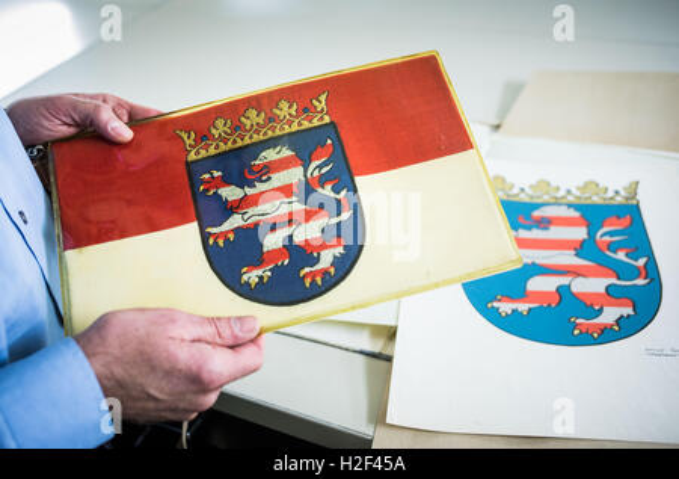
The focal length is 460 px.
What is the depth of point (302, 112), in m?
0.351
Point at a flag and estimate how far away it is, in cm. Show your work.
Location: (281, 203)
Edges: (59, 234), (485, 171)
Span in the image = sqrt((485 - 59)**2 + (234 - 171)**2) = 431 px
Physical span ~ 31.0 cm
Depth = focal length * physical span / span in the image = 460 * 31.0 / 431 = 33.1 cm
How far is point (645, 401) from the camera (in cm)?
29.7
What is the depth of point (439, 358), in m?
0.320
